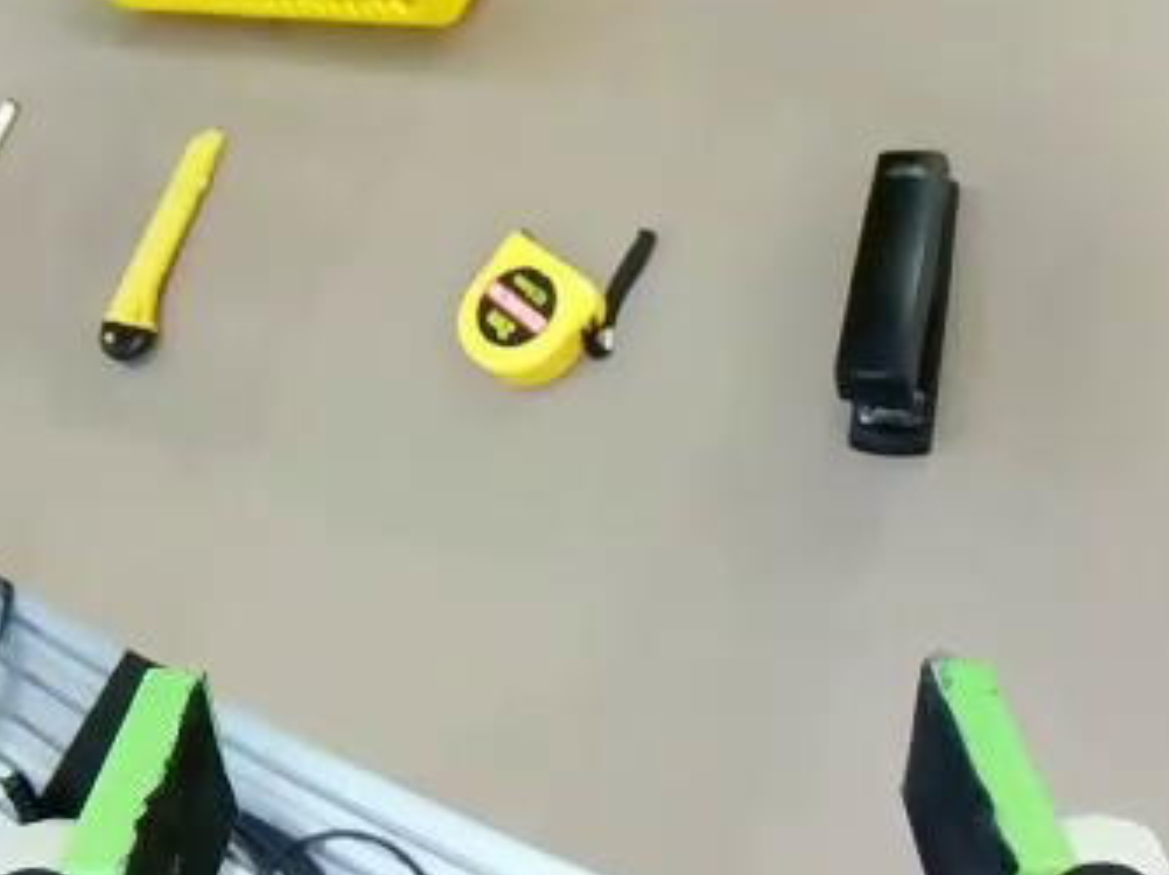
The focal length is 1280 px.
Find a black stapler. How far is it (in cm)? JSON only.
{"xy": [904, 264], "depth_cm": 40.0}
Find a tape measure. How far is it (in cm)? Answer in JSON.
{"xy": [530, 316], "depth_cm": 48.5}
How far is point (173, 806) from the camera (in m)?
0.114
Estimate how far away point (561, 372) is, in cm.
51.2
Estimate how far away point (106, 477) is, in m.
0.614
